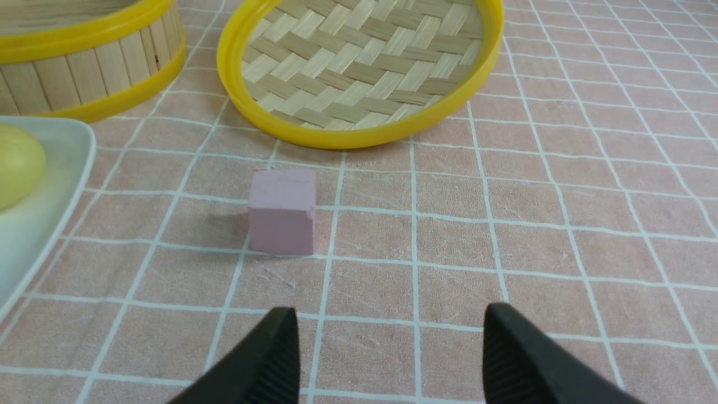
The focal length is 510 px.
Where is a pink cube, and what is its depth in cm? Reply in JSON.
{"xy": [282, 191], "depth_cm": 27.2}
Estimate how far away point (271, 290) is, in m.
0.27
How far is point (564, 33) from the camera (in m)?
0.53
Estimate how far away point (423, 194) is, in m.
0.33
